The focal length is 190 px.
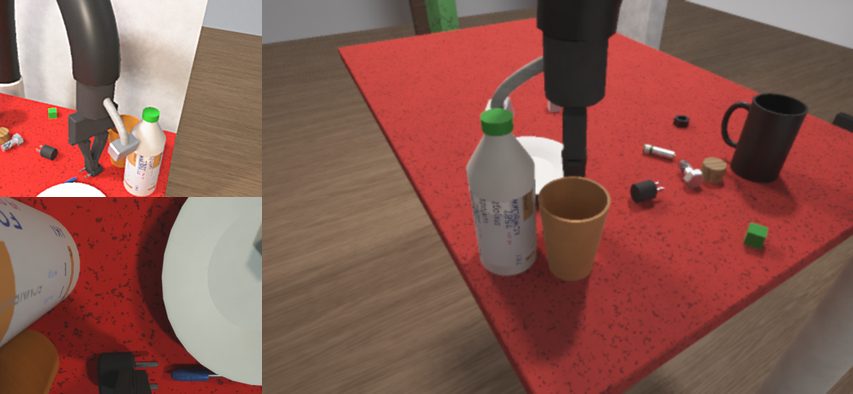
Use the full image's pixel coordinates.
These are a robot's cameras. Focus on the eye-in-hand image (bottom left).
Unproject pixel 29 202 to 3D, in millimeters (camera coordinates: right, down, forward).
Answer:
(-66, -60, 123)

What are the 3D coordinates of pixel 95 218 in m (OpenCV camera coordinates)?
(-0.024, -0.051, 0.125)

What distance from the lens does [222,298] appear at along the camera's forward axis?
0.134 meters

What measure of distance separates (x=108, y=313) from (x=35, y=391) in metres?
0.065

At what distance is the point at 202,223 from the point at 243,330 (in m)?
0.084

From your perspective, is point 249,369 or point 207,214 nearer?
point 207,214

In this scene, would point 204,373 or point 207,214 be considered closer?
point 207,214

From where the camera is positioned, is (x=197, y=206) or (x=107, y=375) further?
(x=107, y=375)

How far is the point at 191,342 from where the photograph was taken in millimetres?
125

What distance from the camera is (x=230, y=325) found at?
5.41 inches

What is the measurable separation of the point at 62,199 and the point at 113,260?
0.165ft

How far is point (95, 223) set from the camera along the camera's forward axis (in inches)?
4.95

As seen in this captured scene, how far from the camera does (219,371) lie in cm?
12.9

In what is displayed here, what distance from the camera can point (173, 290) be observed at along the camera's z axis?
11.8 centimetres

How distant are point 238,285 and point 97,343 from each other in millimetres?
111

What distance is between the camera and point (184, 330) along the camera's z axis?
12.4cm

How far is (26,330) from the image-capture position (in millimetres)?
140
